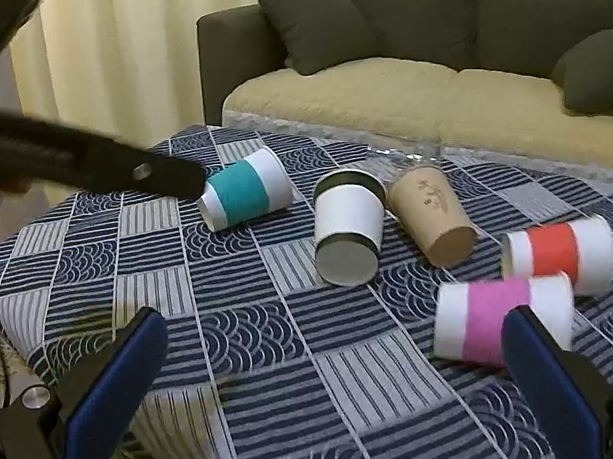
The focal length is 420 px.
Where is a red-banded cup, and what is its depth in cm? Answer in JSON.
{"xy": [558, 255], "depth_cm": 30.5}
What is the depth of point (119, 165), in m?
0.145
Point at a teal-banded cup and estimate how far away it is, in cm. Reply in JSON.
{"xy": [244, 187], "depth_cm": 42.9}
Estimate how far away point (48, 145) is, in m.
0.122
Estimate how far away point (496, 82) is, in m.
1.091
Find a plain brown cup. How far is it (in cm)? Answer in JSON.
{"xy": [430, 216], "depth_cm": 37.3}
